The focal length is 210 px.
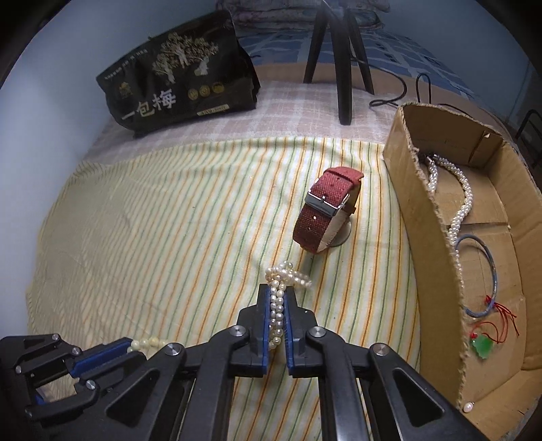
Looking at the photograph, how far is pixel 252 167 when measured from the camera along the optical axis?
7.40 inches

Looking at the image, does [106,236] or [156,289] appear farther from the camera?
[106,236]

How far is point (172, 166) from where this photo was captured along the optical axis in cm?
21.1

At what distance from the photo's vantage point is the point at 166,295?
150 millimetres

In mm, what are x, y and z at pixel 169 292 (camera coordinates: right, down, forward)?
(-84, 46, 150)

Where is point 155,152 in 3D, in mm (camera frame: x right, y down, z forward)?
(-158, -112, 232)

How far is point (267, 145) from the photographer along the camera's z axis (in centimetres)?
19.6

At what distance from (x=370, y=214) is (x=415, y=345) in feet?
0.35

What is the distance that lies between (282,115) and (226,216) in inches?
6.00

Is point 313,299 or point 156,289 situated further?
point 156,289

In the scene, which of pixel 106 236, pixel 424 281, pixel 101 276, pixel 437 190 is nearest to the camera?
pixel 424 281

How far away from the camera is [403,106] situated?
11.9 cm

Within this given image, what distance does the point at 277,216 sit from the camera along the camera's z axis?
164 mm

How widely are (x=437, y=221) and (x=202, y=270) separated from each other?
16.0 cm

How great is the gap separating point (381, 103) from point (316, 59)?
114mm

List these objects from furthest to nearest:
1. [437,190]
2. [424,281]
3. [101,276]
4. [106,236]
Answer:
[106,236] > [101,276] > [437,190] > [424,281]

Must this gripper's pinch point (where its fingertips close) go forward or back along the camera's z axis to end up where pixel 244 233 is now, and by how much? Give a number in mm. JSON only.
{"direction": "forward", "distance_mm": 32}

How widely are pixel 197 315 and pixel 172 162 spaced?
175mm

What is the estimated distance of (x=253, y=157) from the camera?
195 millimetres

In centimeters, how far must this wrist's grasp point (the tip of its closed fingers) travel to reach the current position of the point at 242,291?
2.6

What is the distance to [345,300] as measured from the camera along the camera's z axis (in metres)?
0.13

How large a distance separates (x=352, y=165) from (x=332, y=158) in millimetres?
20

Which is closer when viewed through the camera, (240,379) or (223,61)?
(240,379)

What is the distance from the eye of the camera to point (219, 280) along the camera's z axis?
0.488 ft

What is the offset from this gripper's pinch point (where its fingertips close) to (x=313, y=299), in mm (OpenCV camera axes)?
(26, 6, 4)

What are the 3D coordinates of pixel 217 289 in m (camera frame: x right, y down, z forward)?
(-0.040, 0.039, 0.146)

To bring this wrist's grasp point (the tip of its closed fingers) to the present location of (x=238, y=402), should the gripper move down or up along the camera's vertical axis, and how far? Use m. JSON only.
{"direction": "down", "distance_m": 0.079}
